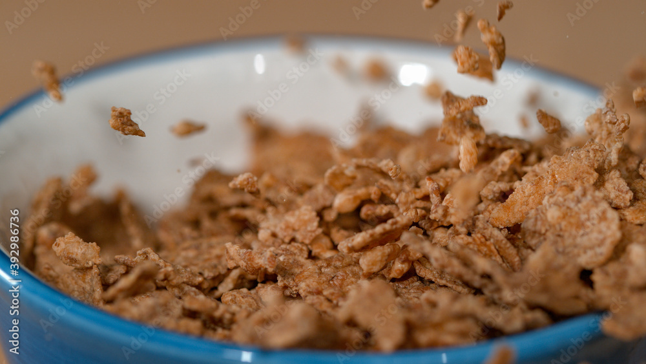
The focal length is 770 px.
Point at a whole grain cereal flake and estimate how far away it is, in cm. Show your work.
Location: (493, 42)
Edge pixels: (483, 19), (501, 66)
Size in the image = √((501 − 483)² + (66 − 19)²) = 50 px
True size ≈ 1.3 cm
Depth = focal length × true size / size in the image = 770 × 1.3 / 50 = 20.0 cm
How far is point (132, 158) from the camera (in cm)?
25.5
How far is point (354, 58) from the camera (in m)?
0.272
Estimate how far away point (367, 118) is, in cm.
27.6
